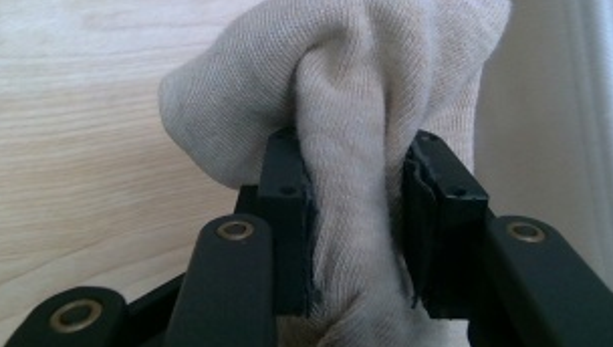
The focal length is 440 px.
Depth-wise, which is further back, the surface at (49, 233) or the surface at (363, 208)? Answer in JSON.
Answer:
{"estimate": "surface at (49, 233)"}
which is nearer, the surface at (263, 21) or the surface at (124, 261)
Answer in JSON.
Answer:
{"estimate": "surface at (263, 21)"}
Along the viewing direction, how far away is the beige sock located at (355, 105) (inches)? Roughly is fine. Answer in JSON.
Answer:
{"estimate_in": 4}
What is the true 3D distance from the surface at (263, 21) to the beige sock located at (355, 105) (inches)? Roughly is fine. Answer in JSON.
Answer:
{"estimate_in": 1}
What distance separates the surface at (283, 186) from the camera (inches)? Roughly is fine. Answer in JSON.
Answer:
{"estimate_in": 3}
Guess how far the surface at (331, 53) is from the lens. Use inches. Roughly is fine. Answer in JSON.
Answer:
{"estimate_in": 4}
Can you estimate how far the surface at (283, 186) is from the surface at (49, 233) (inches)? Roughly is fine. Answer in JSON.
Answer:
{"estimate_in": 6}
